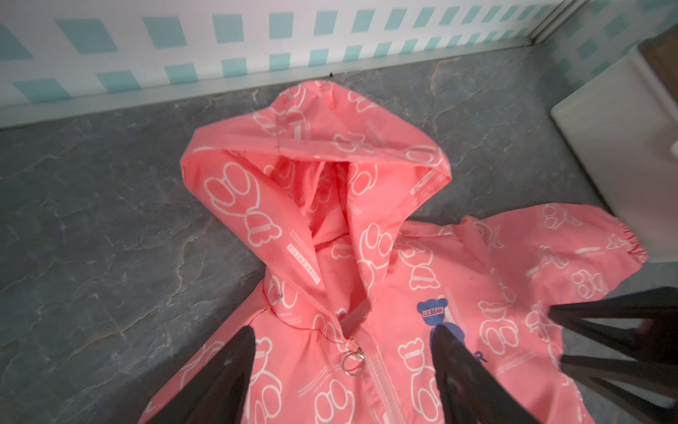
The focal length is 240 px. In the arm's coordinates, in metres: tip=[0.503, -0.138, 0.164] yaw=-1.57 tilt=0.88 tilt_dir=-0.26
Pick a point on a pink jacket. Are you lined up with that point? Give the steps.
Pink jacket: pixel (314, 174)
Going straight down, the gripper lands at: (297, 321)
Error right in the picture: about 0.007 m
Error up in the picture: about 0.130 m
Picture right, in the arm's axes = (cos(yaw), sin(yaw)) = (cos(-1.57), sin(-1.57)) = (0.001, -1.000)
Picture up, in the arm's axes = (-sin(yaw), cos(yaw)) = (1.000, 0.001)
Move = error right * picture right + error up * picture up = 0.007 * (0.001, -1.000) + 0.130 * (1.000, 0.001) = (0.130, -0.007) m
Target = tip + move = (0.503, -0.138) + (0.130, -0.007) = (0.633, -0.145) m
Distance to move = sqrt(0.130^2 + (-0.007)^2) = 0.130 m
Lined up (within 0.02 m)? 0.130 >= 0.02, so no
